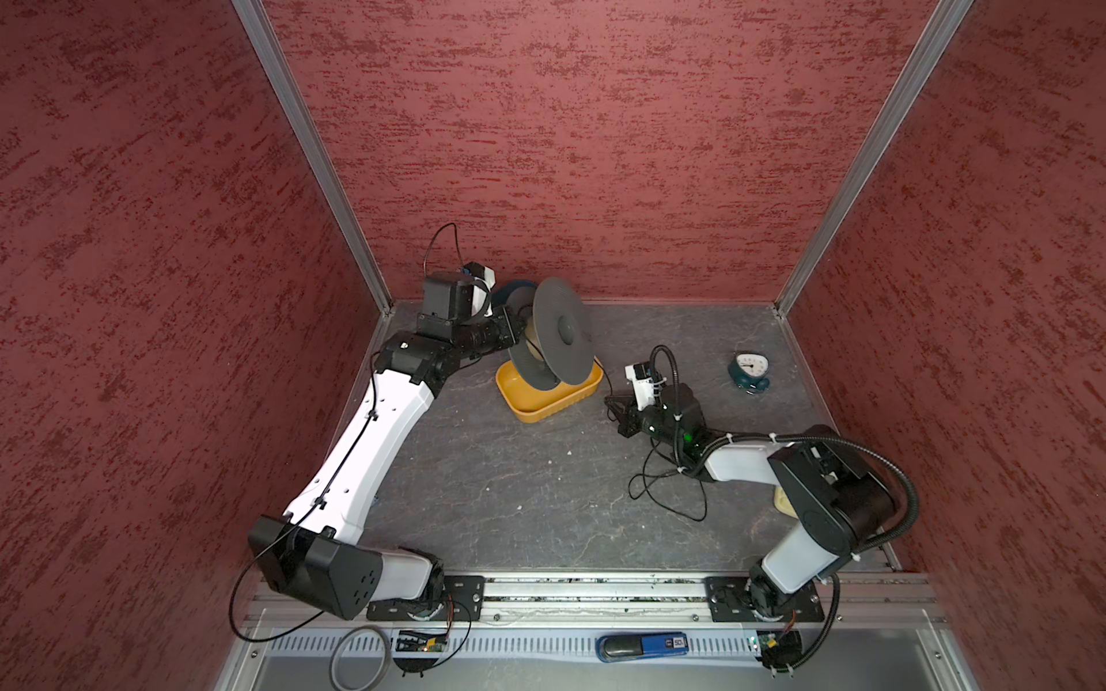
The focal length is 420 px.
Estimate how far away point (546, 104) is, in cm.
83.0
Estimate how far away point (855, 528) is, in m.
0.461
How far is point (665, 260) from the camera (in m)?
1.151
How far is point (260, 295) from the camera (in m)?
0.766
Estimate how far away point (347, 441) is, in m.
0.448
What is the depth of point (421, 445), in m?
0.954
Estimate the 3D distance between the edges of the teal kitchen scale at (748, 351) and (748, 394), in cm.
11.0
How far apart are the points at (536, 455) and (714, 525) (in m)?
0.398
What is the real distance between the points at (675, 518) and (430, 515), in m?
0.506
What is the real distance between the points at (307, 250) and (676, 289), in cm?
95.0
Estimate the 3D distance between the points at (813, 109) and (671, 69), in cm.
31.1
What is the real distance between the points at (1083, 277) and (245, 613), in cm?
138.8
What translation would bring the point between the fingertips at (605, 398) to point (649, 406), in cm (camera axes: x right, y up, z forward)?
8.1, -0.5, -8.0
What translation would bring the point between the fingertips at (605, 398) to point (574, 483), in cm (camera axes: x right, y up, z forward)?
-6.7, -18.2, -1.0
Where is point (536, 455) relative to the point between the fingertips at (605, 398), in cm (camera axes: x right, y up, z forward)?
-15.3, -13.3, 3.2
